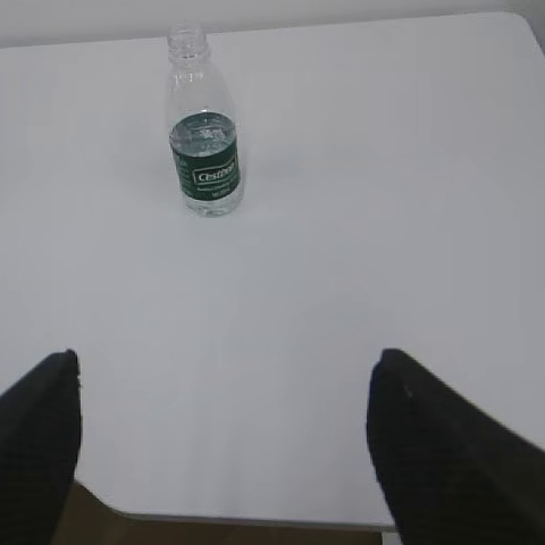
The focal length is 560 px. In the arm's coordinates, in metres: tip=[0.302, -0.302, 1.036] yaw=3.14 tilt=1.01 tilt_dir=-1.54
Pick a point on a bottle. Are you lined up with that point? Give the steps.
Bottle: pixel (202, 147)
Spot straight below the gripper: (242, 535)
Error right in the image ≈ -0.020 m
Error up in the image ≈ 0.281 m
Image right, in the arm's axes = (cos(yaw), sin(yaw)) = (cos(3.14), sin(3.14)) = (-1.000, 0.002)
Image up, in the arm's axes = (-sin(yaw), cos(yaw)) = (-0.002, -1.000)
Move = error right × image right + error up × image up = -0.020 × (-1.000, 0.002) + 0.281 × (-0.002, -1.000) = (0.019, -0.281) m
Goal = tip + move = (0.302, -0.302) + (0.019, -0.281) = (0.321, -0.583) m
Distance to move = √(0.019² + (-0.281)²) = 0.282 m
Lined up (within 0.02 m)? 0.282 ≥ 0.02, so no
